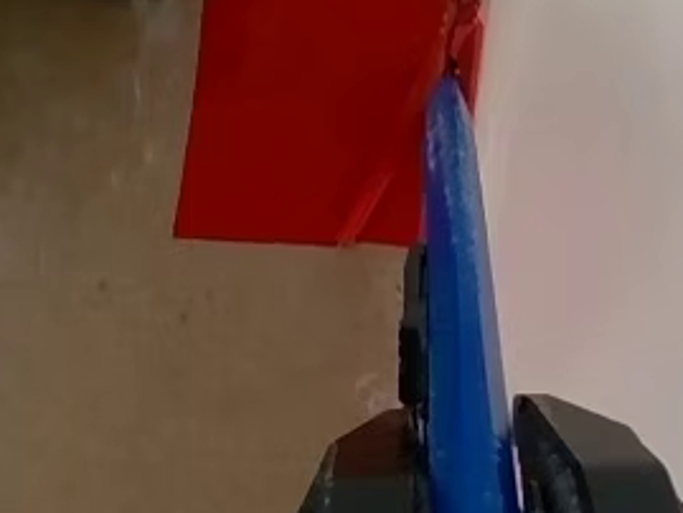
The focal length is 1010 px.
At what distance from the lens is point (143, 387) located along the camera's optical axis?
13.8 cm

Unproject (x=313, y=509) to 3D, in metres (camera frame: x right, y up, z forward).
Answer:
(-0.002, -0.018, 0.072)

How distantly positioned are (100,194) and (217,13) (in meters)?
0.03

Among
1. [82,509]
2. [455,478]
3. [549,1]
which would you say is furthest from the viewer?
[549,1]

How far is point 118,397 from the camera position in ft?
0.45

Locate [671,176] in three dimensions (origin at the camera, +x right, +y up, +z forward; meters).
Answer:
(0.068, 0.017, 0.205)

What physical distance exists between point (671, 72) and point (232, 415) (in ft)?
0.42

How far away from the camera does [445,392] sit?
8.5 centimetres

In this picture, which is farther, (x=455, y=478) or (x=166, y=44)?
(x=166, y=44)

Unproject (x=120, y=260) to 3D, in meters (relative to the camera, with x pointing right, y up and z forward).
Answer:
(-0.031, -0.001, 0.144)

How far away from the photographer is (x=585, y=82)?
212 mm

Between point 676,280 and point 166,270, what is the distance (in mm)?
109

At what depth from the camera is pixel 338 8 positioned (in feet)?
0.48

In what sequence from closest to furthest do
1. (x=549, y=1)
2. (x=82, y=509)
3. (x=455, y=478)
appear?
(x=455, y=478) < (x=82, y=509) < (x=549, y=1)

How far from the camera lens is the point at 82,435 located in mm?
138

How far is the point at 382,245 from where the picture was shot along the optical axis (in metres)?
0.14

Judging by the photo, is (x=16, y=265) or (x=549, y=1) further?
(x=549, y=1)

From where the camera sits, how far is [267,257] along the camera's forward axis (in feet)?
0.46

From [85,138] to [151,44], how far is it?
17mm

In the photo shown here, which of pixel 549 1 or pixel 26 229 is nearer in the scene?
pixel 26 229

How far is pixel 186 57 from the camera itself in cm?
15.0

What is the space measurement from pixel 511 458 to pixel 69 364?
8.1cm

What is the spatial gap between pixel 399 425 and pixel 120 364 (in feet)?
0.21
